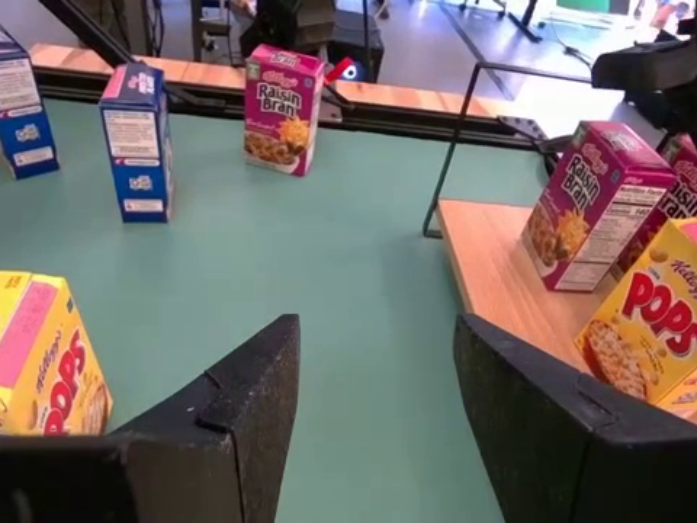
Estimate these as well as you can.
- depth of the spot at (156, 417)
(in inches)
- 2.5 inches.
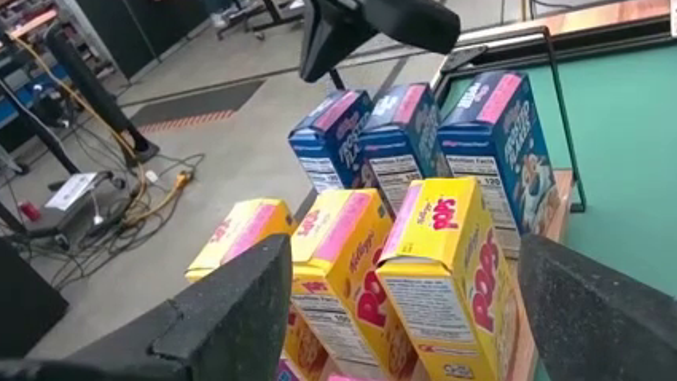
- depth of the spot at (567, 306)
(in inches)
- 3.3 inches.
